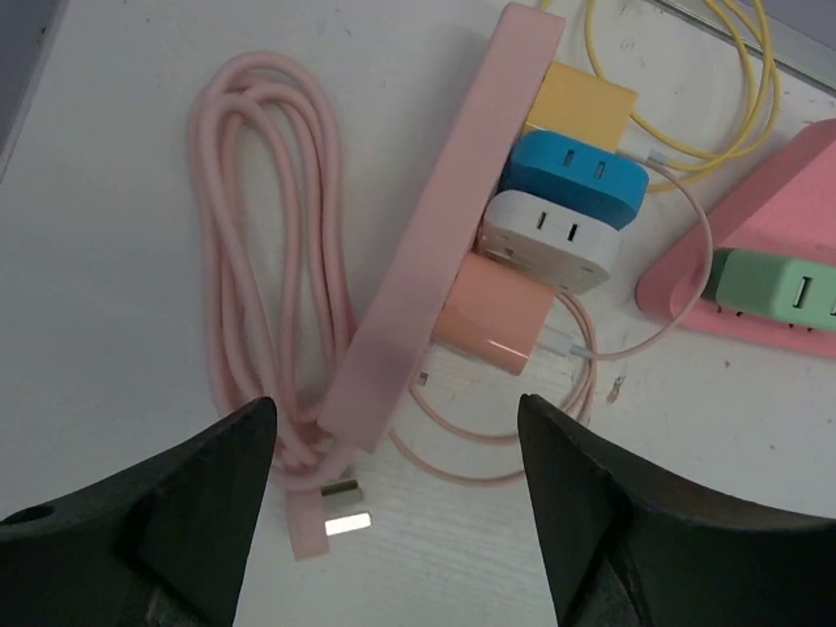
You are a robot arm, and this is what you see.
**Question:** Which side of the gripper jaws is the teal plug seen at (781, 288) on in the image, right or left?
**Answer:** right

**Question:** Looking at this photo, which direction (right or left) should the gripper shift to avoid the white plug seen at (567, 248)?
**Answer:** left

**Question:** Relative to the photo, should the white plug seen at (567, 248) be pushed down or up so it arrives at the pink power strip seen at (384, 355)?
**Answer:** down

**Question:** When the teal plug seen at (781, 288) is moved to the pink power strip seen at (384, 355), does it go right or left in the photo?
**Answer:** left

